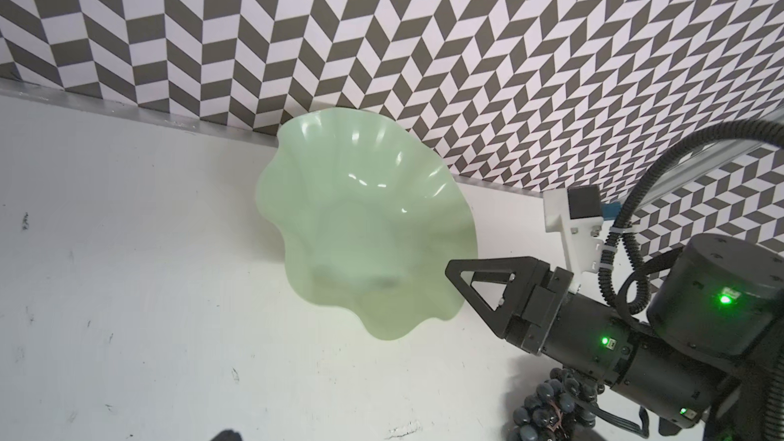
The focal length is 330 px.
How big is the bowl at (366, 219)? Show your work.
Physical size ~ 22.1 cm
Opposite edges: (321, 109), (414, 328)
Size in pixels = sqrt((414 - 321)**2 + (328 - 109)**2) = 238 px
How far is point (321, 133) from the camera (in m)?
0.344
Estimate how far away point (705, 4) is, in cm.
33.8
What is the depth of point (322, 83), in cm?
32.9
